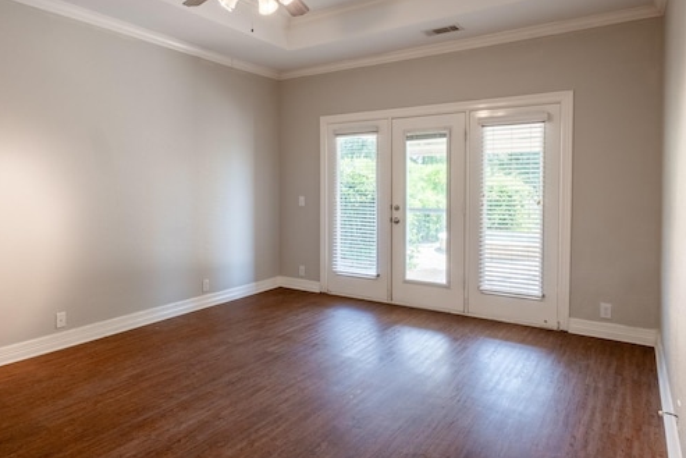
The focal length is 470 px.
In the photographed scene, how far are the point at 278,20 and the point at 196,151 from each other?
1.65m

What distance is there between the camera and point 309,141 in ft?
19.7

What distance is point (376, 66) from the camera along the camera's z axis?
543cm

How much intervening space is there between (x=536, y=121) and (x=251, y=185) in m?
3.29

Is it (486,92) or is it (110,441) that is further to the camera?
(486,92)

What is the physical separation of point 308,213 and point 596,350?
3497mm

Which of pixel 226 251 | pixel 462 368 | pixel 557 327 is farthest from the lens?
pixel 226 251

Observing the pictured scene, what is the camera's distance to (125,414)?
111 inches

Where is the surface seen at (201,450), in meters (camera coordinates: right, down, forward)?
(-0.75, 1.16, 2.46)

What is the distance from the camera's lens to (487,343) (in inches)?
165

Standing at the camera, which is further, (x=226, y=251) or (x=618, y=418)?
(x=226, y=251)

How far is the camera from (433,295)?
5244 millimetres

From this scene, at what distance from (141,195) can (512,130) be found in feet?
12.1

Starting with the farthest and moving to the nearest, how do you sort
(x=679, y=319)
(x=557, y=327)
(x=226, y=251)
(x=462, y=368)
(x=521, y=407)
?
(x=226, y=251) → (x=557, y=327) → (x=462, y=368) → (x=521, y=407) → (x=679, y=319)

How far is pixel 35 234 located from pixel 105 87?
1.44m

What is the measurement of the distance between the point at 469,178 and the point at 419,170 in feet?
1.93

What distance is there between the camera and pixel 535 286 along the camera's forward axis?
4639mm

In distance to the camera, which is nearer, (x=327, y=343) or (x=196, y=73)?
(x=327, y=343)

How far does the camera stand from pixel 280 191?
20.7 feet

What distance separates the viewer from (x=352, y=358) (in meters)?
3.80

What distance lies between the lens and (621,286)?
168 inches

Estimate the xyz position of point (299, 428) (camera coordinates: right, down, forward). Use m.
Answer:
(-0.25, 1.14, 2.71)

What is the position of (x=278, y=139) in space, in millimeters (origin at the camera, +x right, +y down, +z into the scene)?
(-868, -1203, 6236)
